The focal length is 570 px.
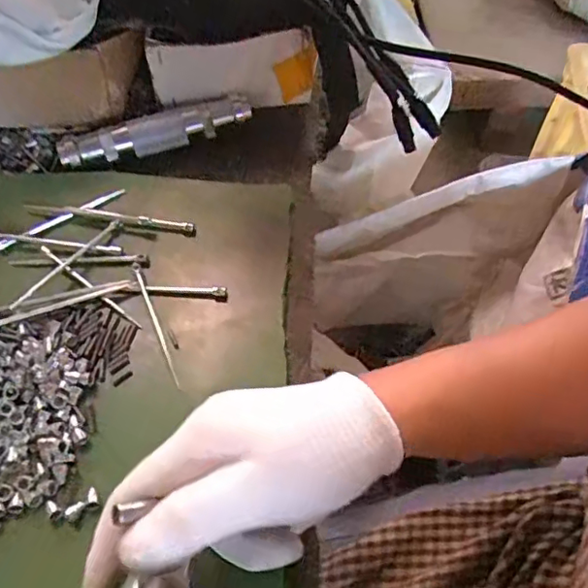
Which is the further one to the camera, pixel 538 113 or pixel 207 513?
pixel 538 113

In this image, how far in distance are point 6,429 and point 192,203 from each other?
0.187 meters

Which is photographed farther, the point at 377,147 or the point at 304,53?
the point at 377,147

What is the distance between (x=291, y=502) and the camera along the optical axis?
223mm

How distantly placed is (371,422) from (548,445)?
0.503 feet

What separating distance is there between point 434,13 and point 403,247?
956mm

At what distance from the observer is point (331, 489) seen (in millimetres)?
228

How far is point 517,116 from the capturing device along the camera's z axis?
3.801ft

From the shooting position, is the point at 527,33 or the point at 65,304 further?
the point at 527,33

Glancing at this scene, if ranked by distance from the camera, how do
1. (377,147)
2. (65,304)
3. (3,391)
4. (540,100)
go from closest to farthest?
(3,391), (65,304), (377,147), (540,100)

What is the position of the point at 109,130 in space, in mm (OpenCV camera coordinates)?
(-133, -118, 412)

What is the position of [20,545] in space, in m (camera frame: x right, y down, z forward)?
(-0.134, 0.124, 0.281)

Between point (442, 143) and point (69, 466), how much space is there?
3.478ft

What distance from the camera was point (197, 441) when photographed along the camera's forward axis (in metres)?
0.233

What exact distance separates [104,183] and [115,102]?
71 millimetres

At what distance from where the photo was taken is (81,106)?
0.422 meters

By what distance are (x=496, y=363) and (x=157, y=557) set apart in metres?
0.186

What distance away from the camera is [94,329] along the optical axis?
342 mm

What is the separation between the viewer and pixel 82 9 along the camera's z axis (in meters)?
0.375

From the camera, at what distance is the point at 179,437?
23.8cm

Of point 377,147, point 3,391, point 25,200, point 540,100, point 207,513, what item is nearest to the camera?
point 207,513

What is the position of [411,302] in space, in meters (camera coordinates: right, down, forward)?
(0.152, 0.011, 0.741)

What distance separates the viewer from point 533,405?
0.320 metres
